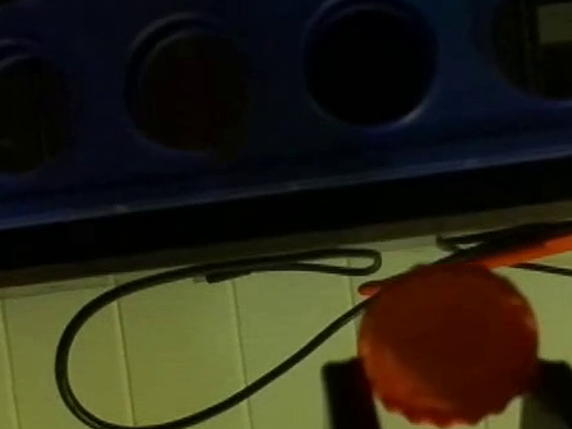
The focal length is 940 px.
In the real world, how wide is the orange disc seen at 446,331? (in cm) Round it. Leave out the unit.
3
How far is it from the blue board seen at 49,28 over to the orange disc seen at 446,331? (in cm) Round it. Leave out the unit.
9
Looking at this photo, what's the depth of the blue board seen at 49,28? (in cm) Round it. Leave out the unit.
18
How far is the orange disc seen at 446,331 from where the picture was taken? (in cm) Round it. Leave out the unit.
16
